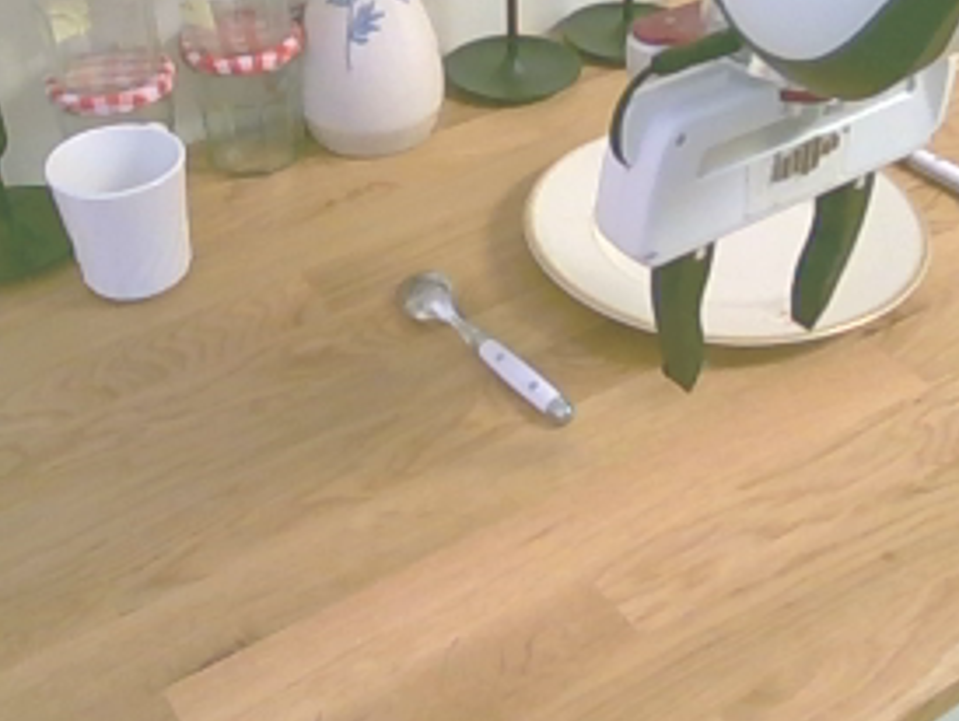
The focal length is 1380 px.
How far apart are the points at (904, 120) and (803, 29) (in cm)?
24.5
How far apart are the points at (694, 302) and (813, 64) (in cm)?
22.1
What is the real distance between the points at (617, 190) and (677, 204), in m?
0.027
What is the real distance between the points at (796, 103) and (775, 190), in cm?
4.9
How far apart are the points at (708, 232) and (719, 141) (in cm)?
4.5
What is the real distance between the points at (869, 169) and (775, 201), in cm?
6.4
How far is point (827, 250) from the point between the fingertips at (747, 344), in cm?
6.4
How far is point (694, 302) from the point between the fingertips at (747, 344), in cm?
7.7
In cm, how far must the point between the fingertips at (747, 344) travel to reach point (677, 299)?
7.8
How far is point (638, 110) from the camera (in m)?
0.574
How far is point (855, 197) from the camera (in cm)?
68.6
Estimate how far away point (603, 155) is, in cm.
59.8
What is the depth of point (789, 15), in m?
0.441
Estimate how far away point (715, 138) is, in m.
0.593
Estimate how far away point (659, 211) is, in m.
0.592
